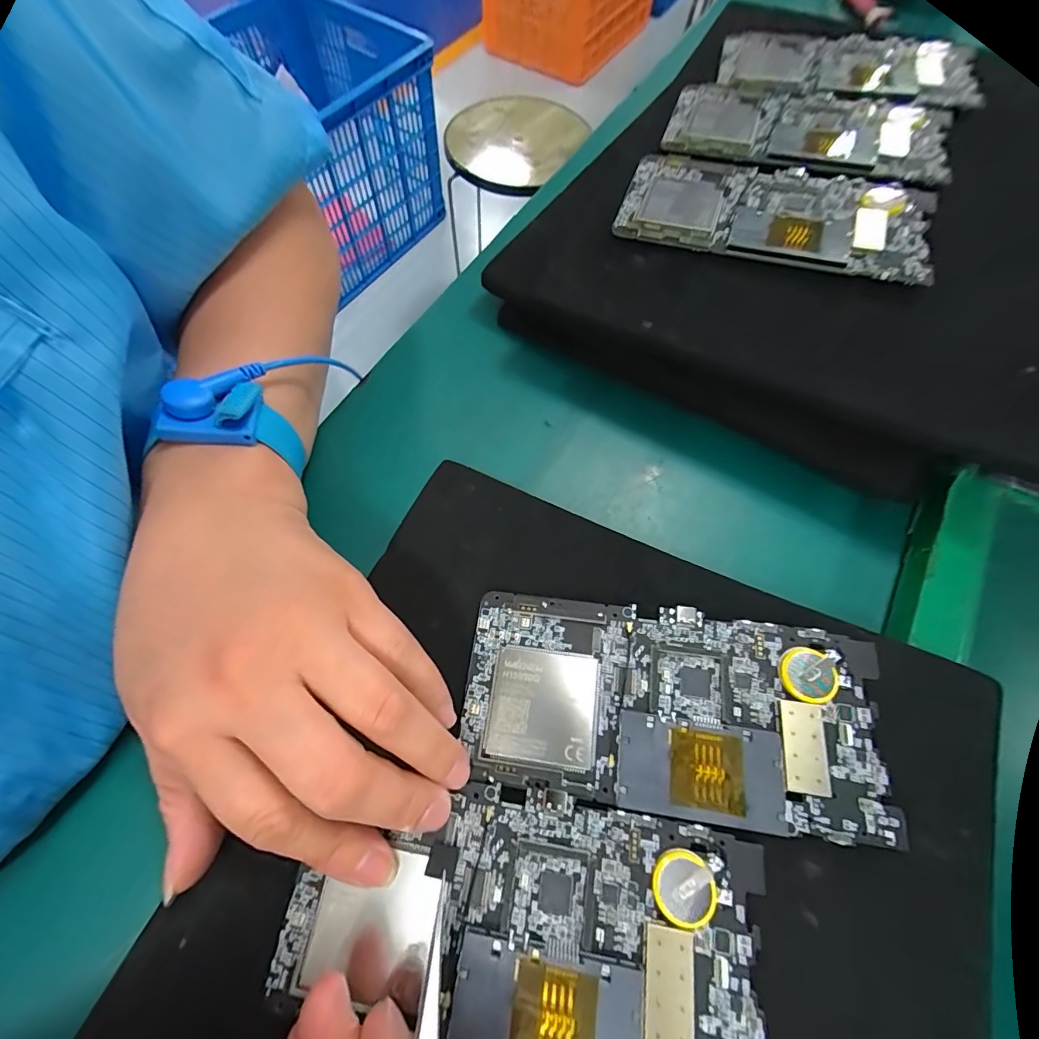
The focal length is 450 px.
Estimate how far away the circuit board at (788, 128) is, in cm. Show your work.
Opposite edges: (671, 114), (946, 149)
Real size ≈ 16.3 cm
Size in pixels = √((946 − 671)² + (149 − 114)²) = 277 px
Distance from the camera = focal length × real size / size in pixels = 450 × 16.3 / 277 = 26.5 cm
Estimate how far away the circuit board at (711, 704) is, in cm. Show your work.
Opposite edges: (465, 696), (887, 768)
Real size ≈ 16.6 cm
Size in pixels = √((887 − 465)² + (768 − 696)²) = 428 px
Distance from the camera = focal length × real size / size in pixels = 450 × 16.6 / 428 = 17.5 cm
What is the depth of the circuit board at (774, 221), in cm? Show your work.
Opposite edges: (625, 191), (928, 240)
Real size ≈ 16.4 cm
Size in pixels = √((928 − 625)² + (240 − 191)²) = 307 px
Distance from the camera = focal length × real size / size in pixels = 450 × 16.4 / 307 = 24.0 cm
